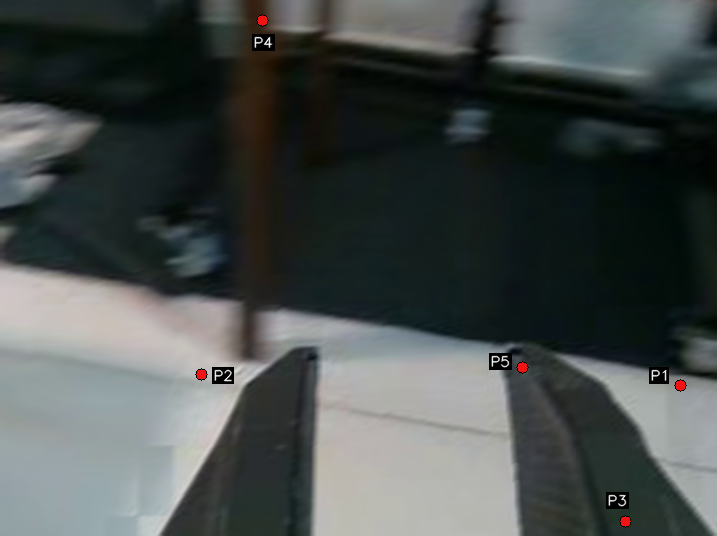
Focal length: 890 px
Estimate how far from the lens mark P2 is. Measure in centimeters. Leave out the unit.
114.1

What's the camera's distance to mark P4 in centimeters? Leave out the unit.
91.8

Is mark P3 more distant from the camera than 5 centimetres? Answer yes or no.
Yes.

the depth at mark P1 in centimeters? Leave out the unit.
118.1

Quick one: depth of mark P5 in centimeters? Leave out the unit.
10.5

